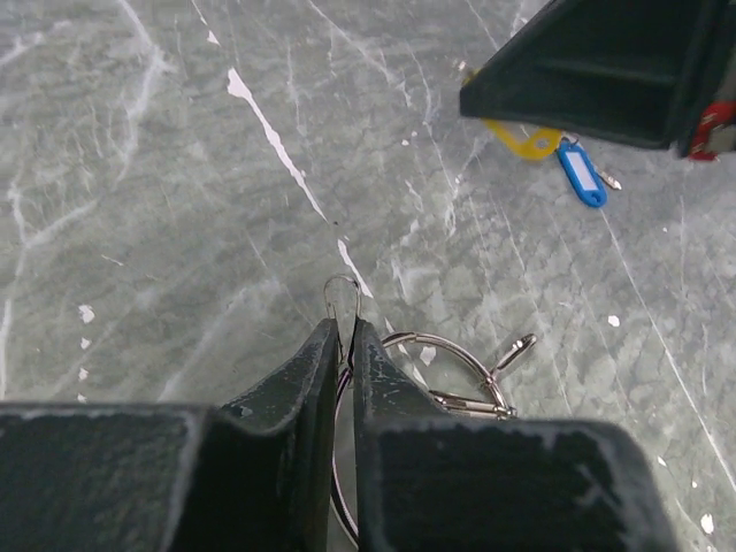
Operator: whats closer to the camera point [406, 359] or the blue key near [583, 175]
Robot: point [406, 359]
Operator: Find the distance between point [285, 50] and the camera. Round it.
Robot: about 0.25 m
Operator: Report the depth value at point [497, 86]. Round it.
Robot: about 0.18 m
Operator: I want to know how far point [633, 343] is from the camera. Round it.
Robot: about 0.23 m
